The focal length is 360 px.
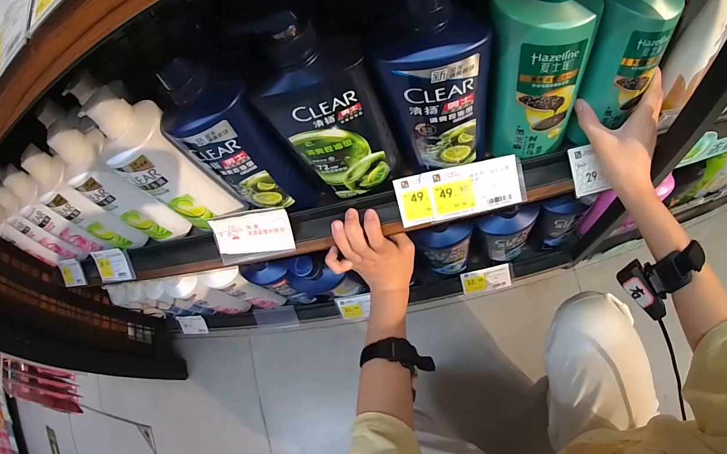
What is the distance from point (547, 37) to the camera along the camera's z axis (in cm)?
19.1

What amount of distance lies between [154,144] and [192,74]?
0.081 m

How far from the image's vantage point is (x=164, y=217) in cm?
40.4

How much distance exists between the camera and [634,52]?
19.4cm

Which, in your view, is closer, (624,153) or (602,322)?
(624,153)

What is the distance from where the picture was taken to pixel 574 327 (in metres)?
0.391

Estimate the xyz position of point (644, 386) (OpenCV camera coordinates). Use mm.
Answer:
(353, 239, 343)

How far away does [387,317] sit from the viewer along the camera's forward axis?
400 millimetres

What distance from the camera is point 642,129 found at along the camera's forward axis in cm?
25.0

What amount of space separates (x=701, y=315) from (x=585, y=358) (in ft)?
0.596

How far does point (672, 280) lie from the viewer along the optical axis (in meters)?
0.242

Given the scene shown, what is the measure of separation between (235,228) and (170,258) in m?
0.136

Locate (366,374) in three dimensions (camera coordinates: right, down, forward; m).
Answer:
(-0.004, 0.154, 0.356)

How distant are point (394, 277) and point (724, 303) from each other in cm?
35.3

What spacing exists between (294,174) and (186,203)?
0.411 feet

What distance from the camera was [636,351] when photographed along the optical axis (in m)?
0.356

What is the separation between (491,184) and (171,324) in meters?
0.824

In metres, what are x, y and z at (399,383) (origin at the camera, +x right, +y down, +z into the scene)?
(0.029, 0.161, 0.344)

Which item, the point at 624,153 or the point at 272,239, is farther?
the point at 272,239

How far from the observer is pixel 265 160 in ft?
1.019
